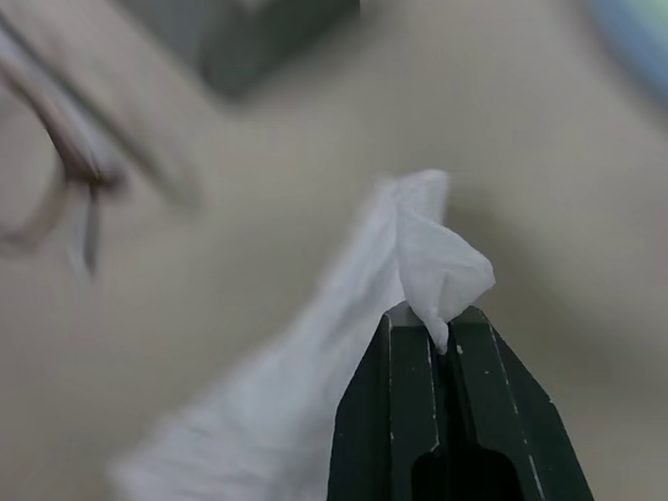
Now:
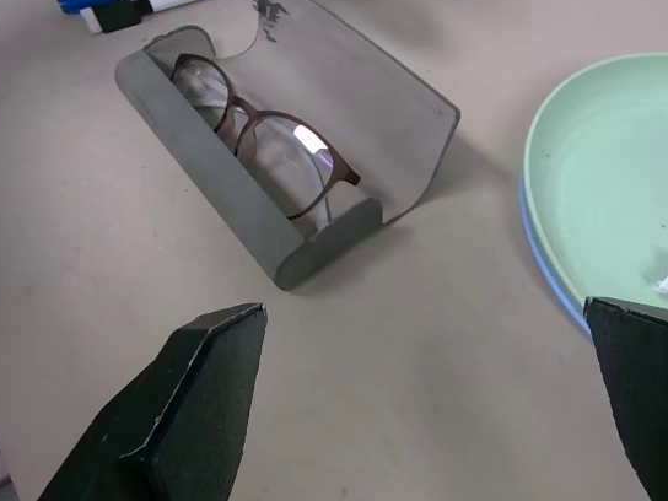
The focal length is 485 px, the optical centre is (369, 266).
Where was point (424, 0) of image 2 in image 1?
out of view
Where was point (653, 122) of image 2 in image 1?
out of view
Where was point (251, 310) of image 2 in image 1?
on the gripper
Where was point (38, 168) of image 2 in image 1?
out of view
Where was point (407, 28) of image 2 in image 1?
out of view
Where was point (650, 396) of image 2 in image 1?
on the gripper
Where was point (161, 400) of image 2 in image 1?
on the gripper
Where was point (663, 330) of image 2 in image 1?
on the gripper
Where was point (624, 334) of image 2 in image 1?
on the gripper
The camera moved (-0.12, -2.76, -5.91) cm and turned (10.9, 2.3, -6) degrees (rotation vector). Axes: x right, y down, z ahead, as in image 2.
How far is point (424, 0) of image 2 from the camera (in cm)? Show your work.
Match in image 1: out of view, so can't triangulate
Depth ≈ 32.2 cm
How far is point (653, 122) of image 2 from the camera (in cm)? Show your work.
Match in image 1: out of view, so can't triangulate
Depth ≈ 26.5 cm
